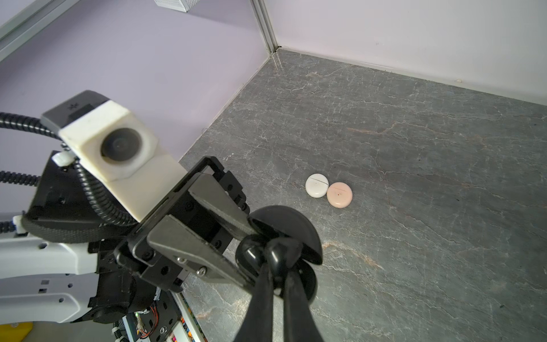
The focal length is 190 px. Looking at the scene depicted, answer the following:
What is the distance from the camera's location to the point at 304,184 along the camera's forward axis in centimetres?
44.0

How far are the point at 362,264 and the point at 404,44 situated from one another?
48.1 cm

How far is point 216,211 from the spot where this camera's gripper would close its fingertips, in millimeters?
69

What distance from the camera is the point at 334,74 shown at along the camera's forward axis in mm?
562

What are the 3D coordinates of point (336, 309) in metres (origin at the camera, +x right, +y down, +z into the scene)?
(0.102, 0.224, 0.319)

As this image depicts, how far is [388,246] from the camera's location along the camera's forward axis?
333mm

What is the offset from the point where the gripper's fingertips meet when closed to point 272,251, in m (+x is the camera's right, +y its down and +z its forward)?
(-0.002, -0.013, -0.005)

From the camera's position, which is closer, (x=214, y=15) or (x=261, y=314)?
(x=261, y=314)

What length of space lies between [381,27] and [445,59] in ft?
0.524

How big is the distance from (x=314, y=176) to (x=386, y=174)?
14.1 cm

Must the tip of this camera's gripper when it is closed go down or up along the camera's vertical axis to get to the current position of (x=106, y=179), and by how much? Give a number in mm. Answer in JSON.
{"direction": "up", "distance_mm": 43}

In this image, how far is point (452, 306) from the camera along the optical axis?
27.6 centimetres

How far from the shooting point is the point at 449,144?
0.373 meters

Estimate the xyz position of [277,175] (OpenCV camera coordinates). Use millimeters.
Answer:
(7, 22, 473)

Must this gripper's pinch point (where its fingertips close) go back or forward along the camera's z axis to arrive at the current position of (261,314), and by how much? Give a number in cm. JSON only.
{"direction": "back", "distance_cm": 3.0}

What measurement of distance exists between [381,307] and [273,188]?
285 millimetres

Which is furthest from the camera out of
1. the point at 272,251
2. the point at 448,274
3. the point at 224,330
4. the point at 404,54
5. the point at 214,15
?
the point at 214,15

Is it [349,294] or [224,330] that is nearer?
[349,294]

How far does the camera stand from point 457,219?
0.318 metres

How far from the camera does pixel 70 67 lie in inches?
16.16

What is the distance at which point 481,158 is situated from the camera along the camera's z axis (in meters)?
0.345

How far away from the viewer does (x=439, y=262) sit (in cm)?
30.2

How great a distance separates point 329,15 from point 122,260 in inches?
25.93

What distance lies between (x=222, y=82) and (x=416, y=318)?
2.416ft

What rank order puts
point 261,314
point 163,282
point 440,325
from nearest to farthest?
point 261,314, point 163,282, point 440,325

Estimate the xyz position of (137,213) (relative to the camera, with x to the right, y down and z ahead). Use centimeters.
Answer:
(-10.3, 3.3, 14.4)
